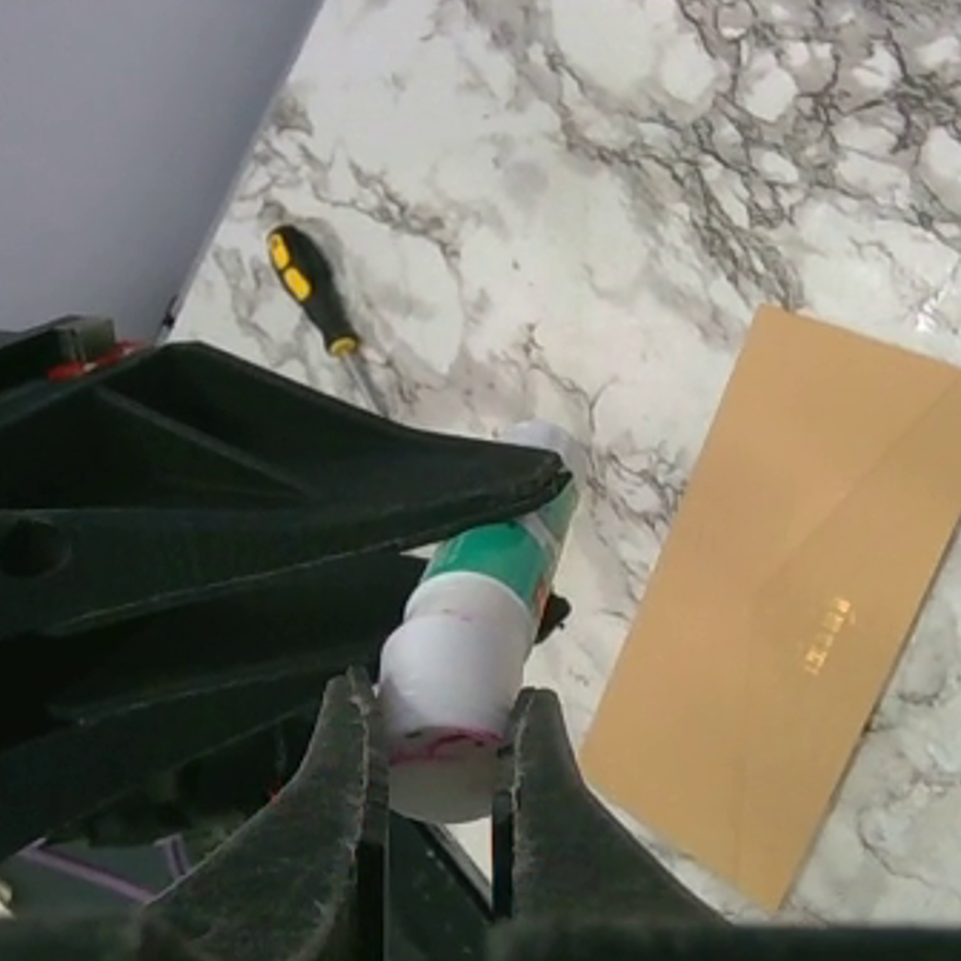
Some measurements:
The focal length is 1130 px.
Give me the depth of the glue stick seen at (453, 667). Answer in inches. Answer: About 5.7 inches
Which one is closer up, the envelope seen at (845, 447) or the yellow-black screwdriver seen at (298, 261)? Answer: The envelope
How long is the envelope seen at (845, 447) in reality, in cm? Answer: About 21.9 centimeters
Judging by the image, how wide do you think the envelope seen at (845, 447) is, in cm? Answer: About 10.8 centimeters
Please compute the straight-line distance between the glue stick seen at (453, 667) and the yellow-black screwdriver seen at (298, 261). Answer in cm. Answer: About 50.8 centimeters
